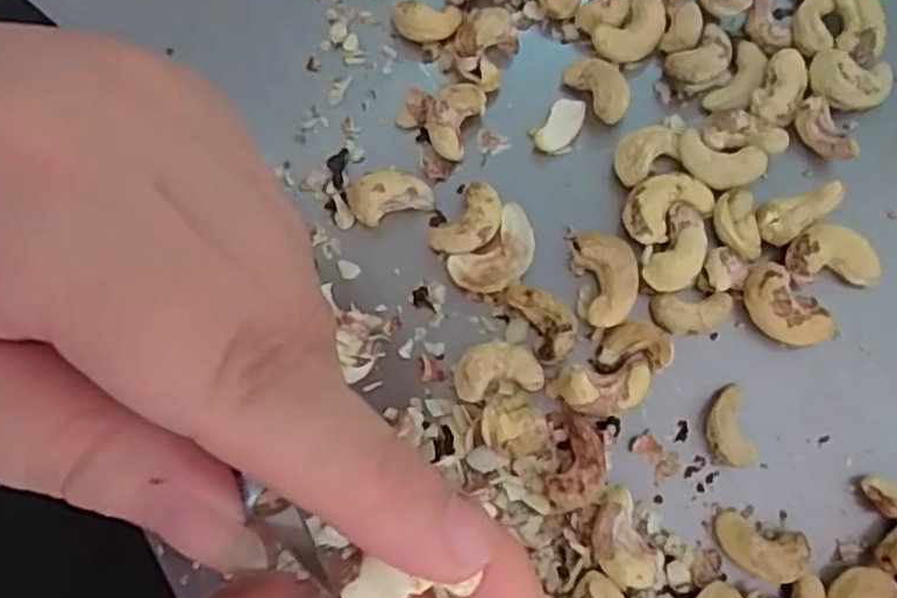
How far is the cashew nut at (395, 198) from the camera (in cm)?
21.9
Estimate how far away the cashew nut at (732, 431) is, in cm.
20.6
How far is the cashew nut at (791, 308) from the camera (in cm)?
21.3
